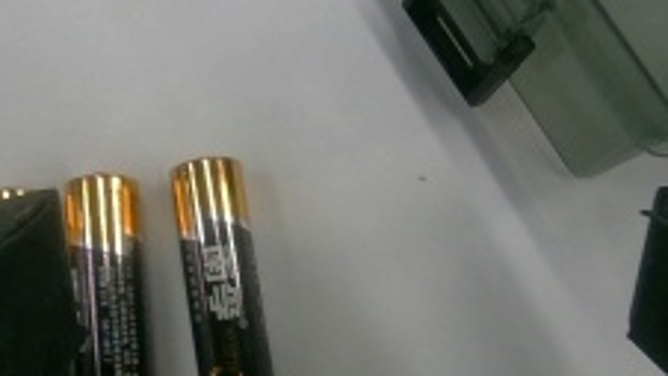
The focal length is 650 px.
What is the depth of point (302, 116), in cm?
13.6
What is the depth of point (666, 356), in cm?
8.7
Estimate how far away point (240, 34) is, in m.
0.138
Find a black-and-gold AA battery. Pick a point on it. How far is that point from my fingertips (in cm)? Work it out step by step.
Where the fingertips would meet: at (357, 268), depth ≈ 11.2 cm
Black-and-gold AA battery: at (208, 190), depth ≈ 12.4 cm
Forward = object depth − fingertip depth = 12.4 − 11.2 = 1.2 cm
Right of the fingertips ≈ -2.8 cm
Down from the fingertips ≈ -1.4 cm
Total distance = √(forward² + right² + down²) = √(1.2² + (-2.8)² + (-1.4)²) = 3.4 cm
